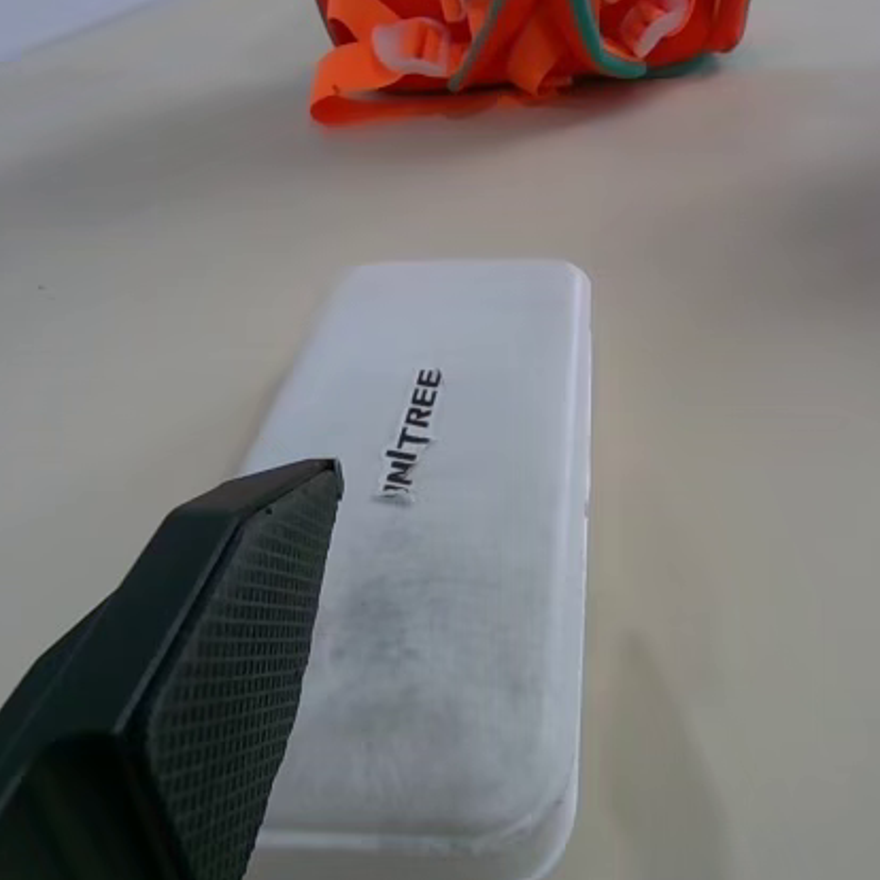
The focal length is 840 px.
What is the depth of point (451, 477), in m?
0.154
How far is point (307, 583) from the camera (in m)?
0.088
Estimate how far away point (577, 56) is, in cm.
38.1
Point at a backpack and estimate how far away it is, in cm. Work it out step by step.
Location: (453, 9)
Endpoints: (326, 24), (745, 24)
Span in the image = 745 − 326 = 419 px
Real span ≈ 19.8 cm
Distance = focal length × real span ÷ span in the image = 840 × 19.8 ÷ 419 = 39.7 cm
